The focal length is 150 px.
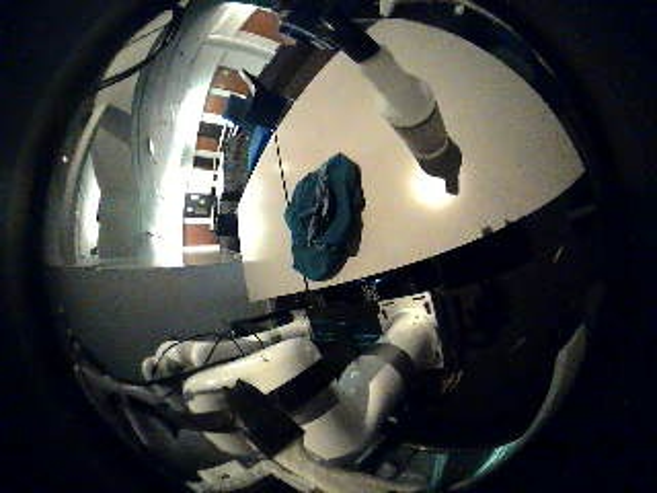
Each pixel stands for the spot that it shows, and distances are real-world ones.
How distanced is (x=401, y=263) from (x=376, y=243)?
0.069 meters

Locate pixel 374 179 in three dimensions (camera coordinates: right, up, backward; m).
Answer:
(0.108, 0.141, -0.325)

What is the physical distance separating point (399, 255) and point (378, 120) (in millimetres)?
324

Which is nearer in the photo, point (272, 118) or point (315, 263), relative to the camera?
point (315, 263)

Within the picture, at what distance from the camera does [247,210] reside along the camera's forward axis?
3.379 ft

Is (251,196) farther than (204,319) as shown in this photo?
No

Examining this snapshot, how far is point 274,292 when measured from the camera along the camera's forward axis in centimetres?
71.2

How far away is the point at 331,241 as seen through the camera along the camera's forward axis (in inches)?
13.11

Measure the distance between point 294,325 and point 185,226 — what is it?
5.636m

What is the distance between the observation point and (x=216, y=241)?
4.655m

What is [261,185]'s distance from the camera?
82.3 centimetres

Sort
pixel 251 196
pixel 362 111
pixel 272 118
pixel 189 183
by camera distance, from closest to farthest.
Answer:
1. pixel 362 111
2. pixel 251 196
3. pixel 272 118
4. pixel 189 183

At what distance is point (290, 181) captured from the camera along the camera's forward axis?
593mm

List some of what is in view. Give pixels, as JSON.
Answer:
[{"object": "flat black block", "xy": [261, 411]}]

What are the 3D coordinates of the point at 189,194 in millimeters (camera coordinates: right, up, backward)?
(-4591, 1618, -3941)

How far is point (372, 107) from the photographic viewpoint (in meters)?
0.307

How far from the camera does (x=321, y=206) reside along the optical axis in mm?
371

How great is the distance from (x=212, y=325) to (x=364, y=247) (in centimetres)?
232.8
